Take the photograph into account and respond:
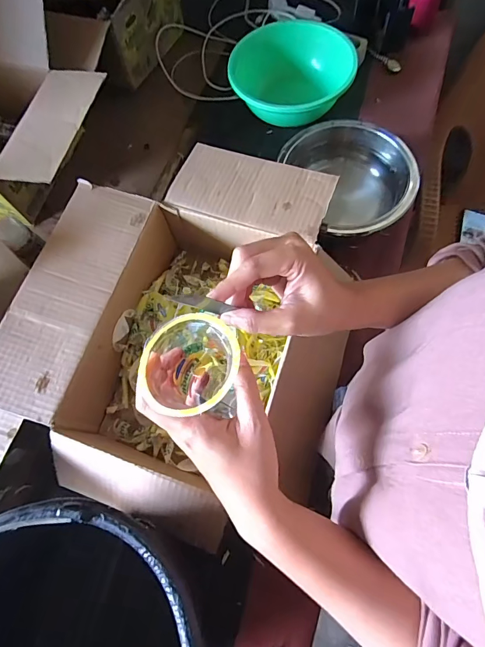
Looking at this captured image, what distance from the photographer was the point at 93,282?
0.51m

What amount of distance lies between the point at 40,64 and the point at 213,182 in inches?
16.05

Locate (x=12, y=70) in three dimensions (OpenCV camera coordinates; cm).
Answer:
(-42.1, -46.4, 70.2)

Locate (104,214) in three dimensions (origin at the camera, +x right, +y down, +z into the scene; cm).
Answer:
(-19.6, -15.4, 54.2)

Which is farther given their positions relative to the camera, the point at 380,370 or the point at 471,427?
the point at 380,370

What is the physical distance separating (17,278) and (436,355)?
0.71 metres

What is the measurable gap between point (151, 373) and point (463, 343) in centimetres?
20.7

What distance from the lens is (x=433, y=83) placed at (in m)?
0.75

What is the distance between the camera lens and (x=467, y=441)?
0.22 meters

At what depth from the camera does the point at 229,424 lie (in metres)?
0.27

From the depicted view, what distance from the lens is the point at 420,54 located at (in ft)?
2.65

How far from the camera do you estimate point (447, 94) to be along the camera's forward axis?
1.02 m

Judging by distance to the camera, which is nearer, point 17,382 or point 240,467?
point 240,467

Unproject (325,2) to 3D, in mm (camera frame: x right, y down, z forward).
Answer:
(184, -713, 851)

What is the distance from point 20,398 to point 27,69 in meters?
0.60

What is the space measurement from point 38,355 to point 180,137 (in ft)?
1.75

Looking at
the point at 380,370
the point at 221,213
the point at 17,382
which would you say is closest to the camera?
the point at 380,370

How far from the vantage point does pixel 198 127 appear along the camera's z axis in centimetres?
79.2

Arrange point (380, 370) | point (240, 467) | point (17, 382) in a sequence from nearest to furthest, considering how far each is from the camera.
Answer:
point (240, 467)
point (380, 370)
point (17, 382)

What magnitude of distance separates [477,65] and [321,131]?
2.088 ft

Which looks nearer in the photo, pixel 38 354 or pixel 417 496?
pixel 417 496

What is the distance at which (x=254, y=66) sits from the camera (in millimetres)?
763

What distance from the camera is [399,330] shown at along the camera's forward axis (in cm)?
31.8
